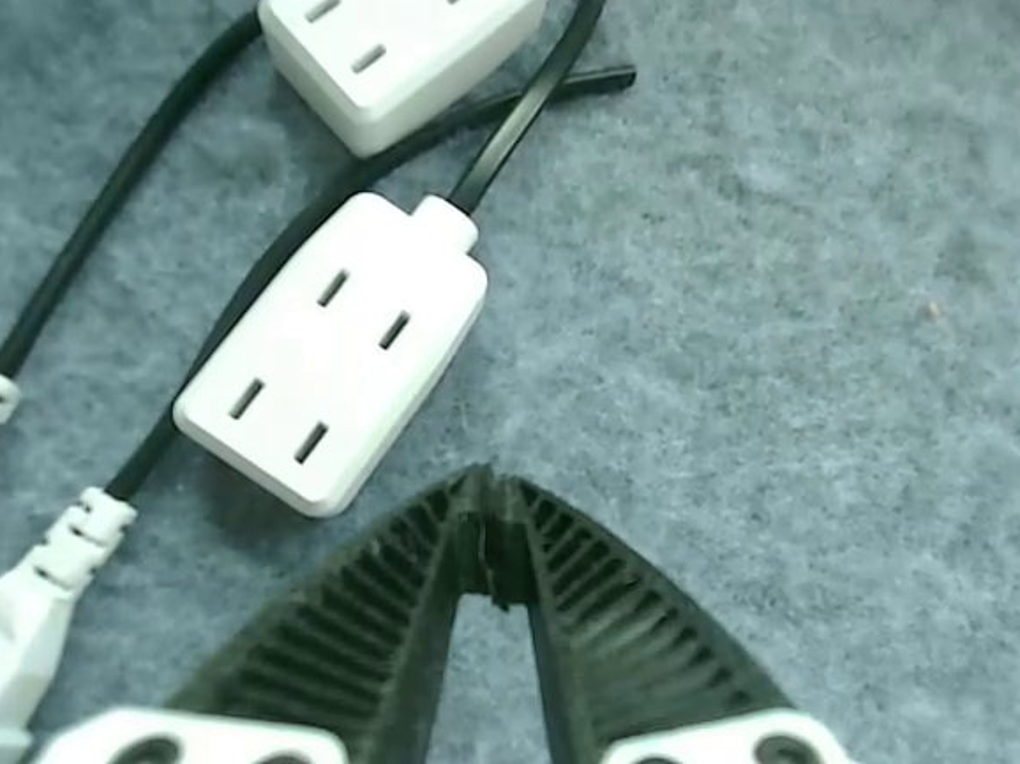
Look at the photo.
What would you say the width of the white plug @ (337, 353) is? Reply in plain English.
The span of the white plug @ (337, 353) from edge to edge is 30 mm.
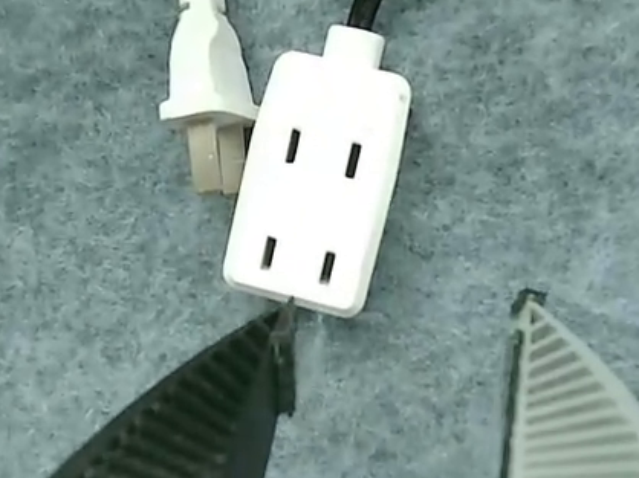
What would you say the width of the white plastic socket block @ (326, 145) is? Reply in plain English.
The span of the white plastic socket block @ (326, 145) from edge to edge is 29 mm.
